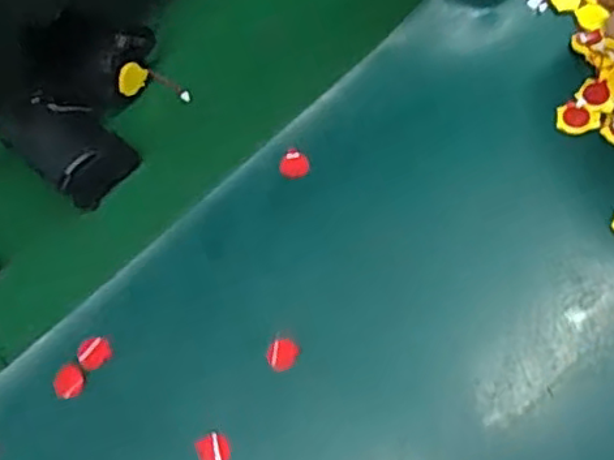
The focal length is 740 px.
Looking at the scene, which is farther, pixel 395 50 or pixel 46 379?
pixel 395 50

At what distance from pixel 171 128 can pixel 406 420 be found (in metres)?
0.237

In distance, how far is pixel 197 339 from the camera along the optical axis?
0.411m

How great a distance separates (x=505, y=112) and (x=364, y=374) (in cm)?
18.1

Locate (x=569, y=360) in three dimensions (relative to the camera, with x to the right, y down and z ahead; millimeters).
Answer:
(138, 68, 379)

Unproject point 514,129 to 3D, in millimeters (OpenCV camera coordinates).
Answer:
(126, -60, 439)

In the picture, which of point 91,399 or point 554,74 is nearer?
point 91,399

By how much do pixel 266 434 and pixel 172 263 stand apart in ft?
0.359

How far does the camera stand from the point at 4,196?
47.5cm

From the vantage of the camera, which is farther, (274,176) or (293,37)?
(293,37)

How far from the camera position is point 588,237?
0.405m

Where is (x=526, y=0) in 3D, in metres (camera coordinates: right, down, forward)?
(0.141, -0.146, 0.465)

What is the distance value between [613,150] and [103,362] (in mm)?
312

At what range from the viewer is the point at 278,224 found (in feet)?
1.416

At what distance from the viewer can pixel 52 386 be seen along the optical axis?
40.1 centimetres

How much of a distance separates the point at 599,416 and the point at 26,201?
36.1cm

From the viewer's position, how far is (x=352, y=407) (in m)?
0.387

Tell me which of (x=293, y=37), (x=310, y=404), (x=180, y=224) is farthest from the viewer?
(x=293, y=37)

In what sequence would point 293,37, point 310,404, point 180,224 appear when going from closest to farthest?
point 310,404, point 180,224, point 293,37

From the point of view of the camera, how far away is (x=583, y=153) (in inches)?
16.71

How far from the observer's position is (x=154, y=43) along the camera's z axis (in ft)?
1.566

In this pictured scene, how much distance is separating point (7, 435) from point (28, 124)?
0.562 feet

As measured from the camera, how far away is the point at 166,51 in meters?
0.479
